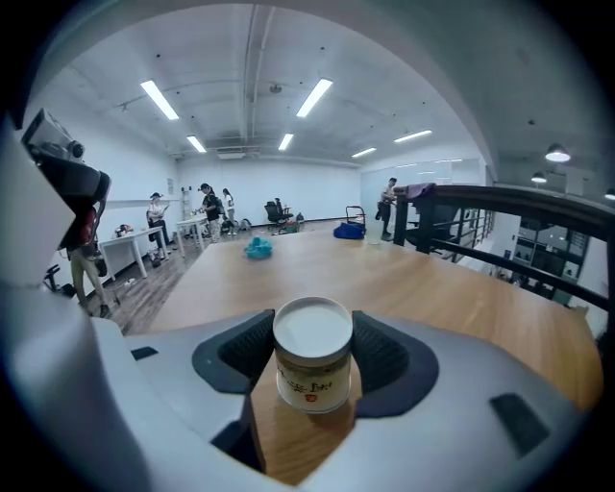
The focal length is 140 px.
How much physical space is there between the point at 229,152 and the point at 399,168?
20.658 ft

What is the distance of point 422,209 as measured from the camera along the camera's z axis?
55.0 cm

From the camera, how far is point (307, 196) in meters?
6.272

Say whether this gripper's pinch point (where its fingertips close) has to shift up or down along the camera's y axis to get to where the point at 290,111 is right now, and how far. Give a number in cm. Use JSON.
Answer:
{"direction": "up", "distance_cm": 376.4}

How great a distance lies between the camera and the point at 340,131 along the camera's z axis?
4.452 m

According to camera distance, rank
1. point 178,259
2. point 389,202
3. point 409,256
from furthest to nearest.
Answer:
point 389,202, point 178,259, point 409,256

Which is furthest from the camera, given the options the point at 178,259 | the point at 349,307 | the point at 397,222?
the point at 178,259

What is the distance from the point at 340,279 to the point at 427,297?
20.4 cm

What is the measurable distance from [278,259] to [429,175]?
5611mm

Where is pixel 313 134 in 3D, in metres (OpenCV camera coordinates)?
(0.136, -4.040, 4.636)

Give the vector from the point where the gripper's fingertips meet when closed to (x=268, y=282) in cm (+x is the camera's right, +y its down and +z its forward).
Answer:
(-9.6, 4.8, 23.8)

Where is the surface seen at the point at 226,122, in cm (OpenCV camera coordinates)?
(-240.6, -345.2, 308.6)

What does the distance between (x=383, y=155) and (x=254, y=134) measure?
16.906 feet

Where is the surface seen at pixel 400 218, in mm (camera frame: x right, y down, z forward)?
(471, -125, 679)

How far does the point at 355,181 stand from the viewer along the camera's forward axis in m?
6.854

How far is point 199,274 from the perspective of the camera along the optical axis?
14.70 inches

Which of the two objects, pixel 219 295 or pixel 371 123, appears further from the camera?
pixel 371 123

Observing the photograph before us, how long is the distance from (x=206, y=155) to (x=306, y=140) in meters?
4.030

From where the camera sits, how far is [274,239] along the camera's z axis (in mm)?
736

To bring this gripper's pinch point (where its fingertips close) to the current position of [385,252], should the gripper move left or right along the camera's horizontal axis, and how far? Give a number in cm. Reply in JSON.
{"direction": "right", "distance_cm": 30.0}

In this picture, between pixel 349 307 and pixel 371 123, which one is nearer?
pixel 349 307

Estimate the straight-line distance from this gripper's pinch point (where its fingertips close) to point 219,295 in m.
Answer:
0.279

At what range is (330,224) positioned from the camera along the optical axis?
5.720 meters

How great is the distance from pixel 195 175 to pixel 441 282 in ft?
22.738

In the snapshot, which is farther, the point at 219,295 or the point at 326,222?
the point at 326,222

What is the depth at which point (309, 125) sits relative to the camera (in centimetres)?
404.0

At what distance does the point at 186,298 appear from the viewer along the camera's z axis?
0.263m
